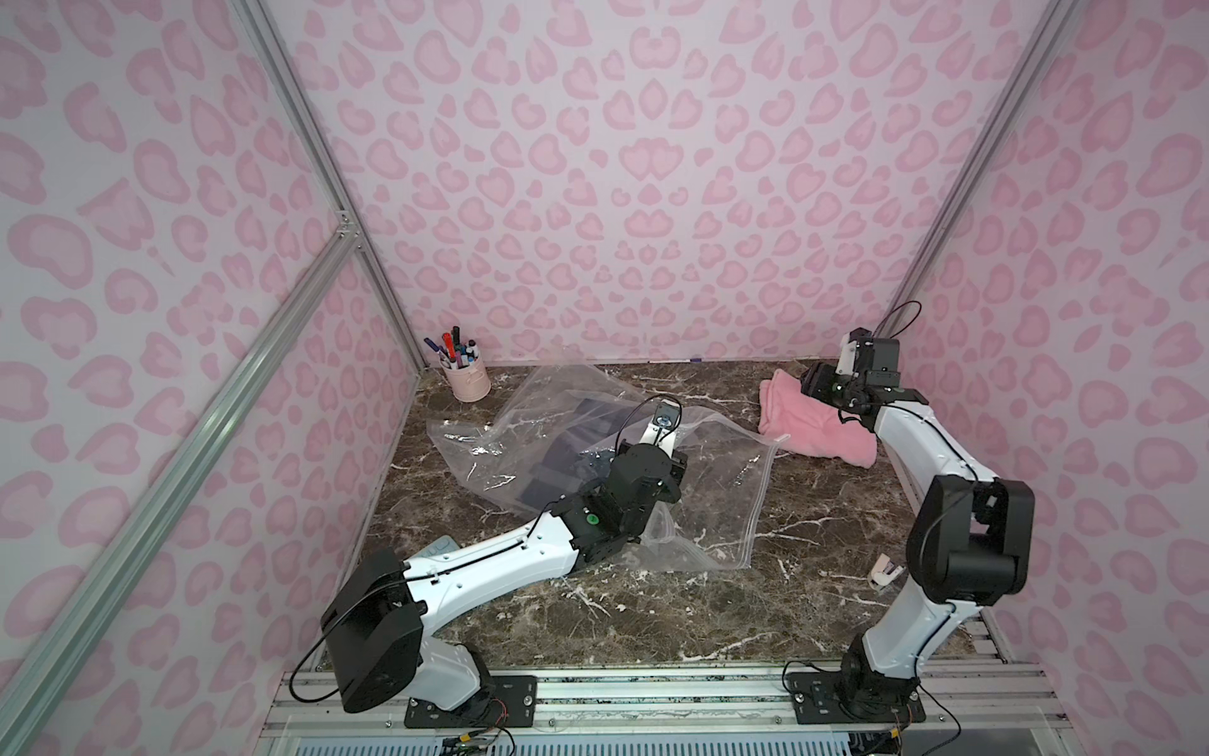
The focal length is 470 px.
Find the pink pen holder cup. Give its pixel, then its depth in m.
(473, 382), 1.104 m
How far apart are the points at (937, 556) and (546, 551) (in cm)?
41.4
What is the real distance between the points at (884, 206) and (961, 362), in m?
0.35
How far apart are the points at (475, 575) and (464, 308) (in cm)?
82.2
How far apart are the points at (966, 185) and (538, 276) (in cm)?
87.1
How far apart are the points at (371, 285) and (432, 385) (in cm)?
27.7
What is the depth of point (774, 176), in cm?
91.5
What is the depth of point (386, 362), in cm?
112.9
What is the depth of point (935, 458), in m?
0.55
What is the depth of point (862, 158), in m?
0.89
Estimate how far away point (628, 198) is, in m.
0.95
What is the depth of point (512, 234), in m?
1.00
